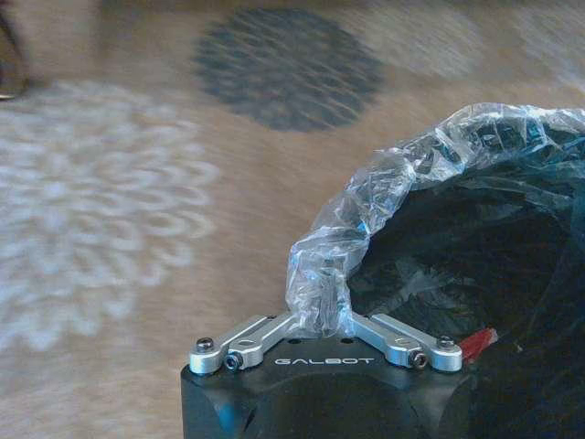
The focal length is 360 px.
In this image, the depth of the spot at pixel 356,142 is roughly 0.639 metres.
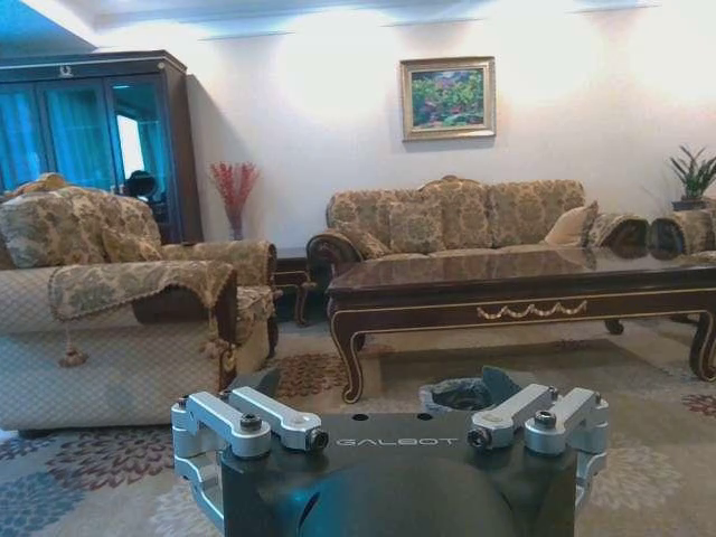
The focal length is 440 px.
In this image, the depth of the spot at pixel 71,119 is roughly 3.393 metres.
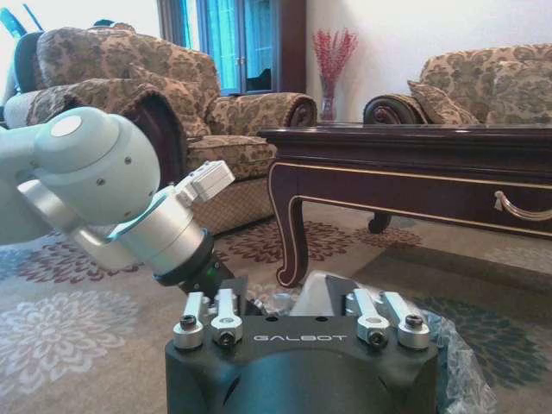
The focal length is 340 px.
In this image, the depth of the spot at pixel 300,65 is roughly 3.179 metres.
